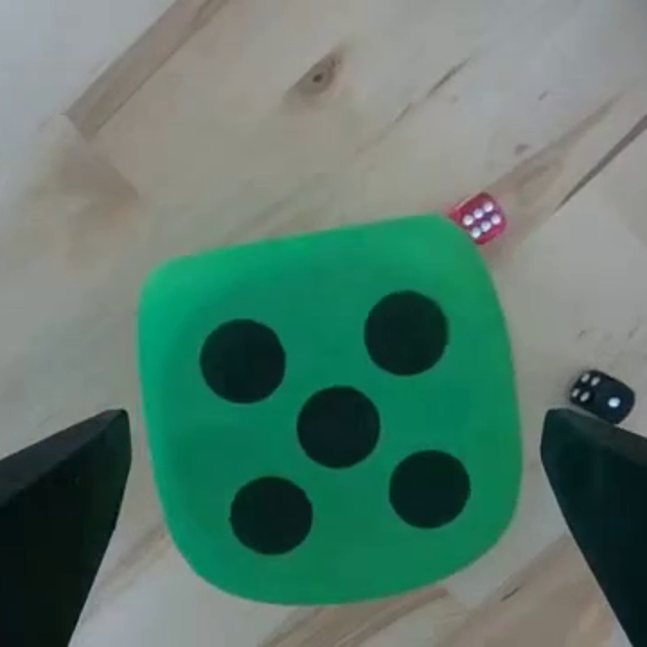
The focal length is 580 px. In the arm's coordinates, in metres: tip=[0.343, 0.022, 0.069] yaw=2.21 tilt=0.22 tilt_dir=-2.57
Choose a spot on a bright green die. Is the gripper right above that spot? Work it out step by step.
Bright green die: pixel (327, 414)
Going straight down, the gripper lands at: (337, 419)
Gap right in the picture ≈ -0.003 m
Gap up in the picture ≈ 0.001 m
Picture right, in the arm's axes = (cos(yaw), sin(yaw)) = (cos(2.21), sin(2.21)) = (-0.597, 0.803)
Picture up, in the arm's axes = (-sin(yaw), cos(yaw)) = (-0.803, -0.597)
Move = gap right × picture right + gap up × picture up = -0.003 × (-0.597, 0.803) + 0.001 × (-0.803, -0.597) = (0.001, -0.003) m
Target = tip + move = (0.343, 0.022) + (0.001, -0.003) = (0.344, 0.019) m
Length of the move = √(0.001² + (-0.003)²) = 0.003 m
Lined up (within 0.02 m)? 0.003 < 0.02, so yes
